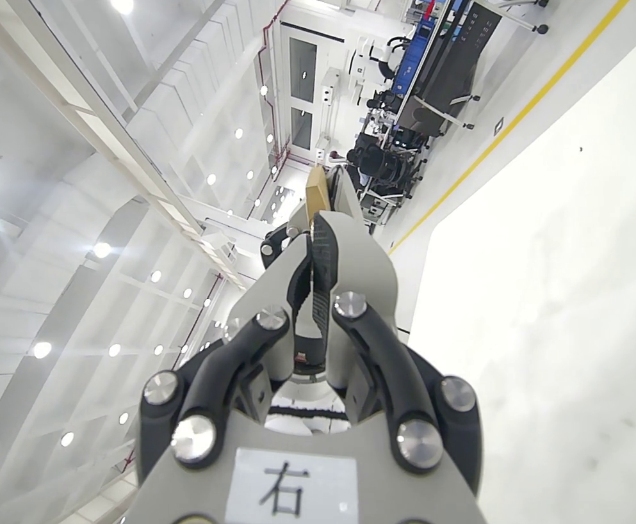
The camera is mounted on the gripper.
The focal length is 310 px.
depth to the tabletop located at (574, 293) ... 29.6 centimeters
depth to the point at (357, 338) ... 9.7 centimeters
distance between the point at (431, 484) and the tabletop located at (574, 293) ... 31.4 centimeters
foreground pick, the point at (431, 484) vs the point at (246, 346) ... the point at (431, 484)
